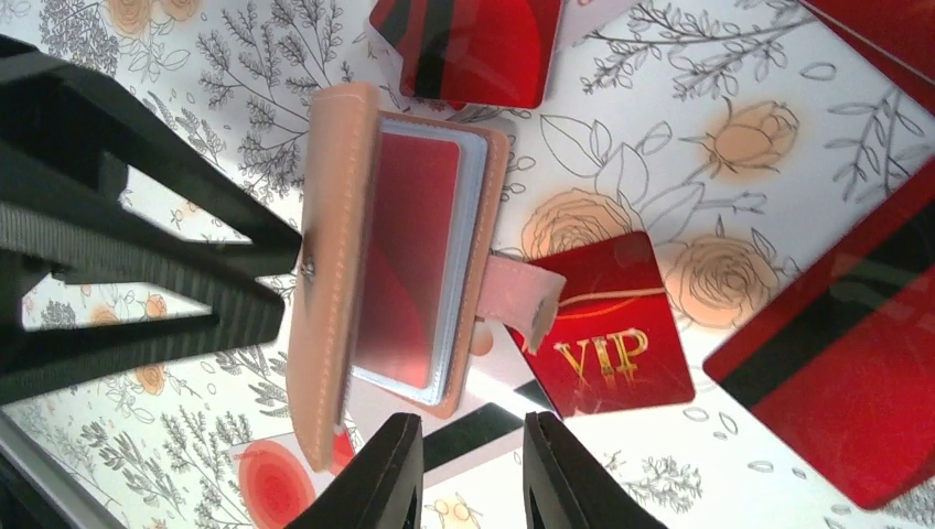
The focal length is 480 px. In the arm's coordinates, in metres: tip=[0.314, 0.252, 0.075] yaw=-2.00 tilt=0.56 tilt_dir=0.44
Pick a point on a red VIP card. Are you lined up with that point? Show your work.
Red VIP card: at (609, 366)
Where the gripper would land: (569, 354)
Offset right in the picture ≈ 0.012 m
Offset up in the picture ≈ -0.003 m
Picture right, in the arm's axes = (cos(yaw), sin(yaw)) = (cos(-2.00), sin(-2.00)) = (-0.416, -0.909)
Picture up, in the arm's axes = (-sin(yaw), cos(yaw)) = (0.909, -0.416)
Move = offset right × picture right + offset up × picture up = 0.012 × (-0.416, -0.909) + (-0.003) × (0.909, -0.416) = (-0.008, -0.010) m
Target = tip + move = (0.314, 0.252) + (-0.008, -0.010) = (0.306, 0.242) m
Length of the move = √((-0.008)² + (-0.010)²) = 0.013 m
Lined up (within 0.02 m)? 0.013 < 0.02, so yes
